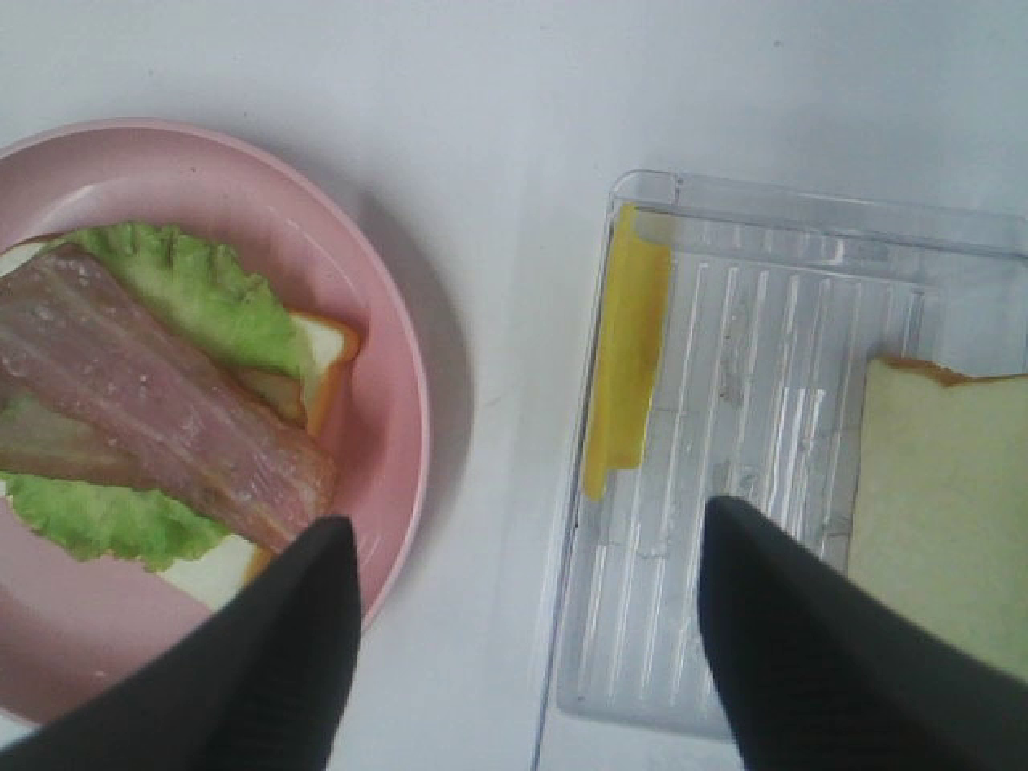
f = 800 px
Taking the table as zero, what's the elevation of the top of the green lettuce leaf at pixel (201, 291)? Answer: 2.9 centimeters
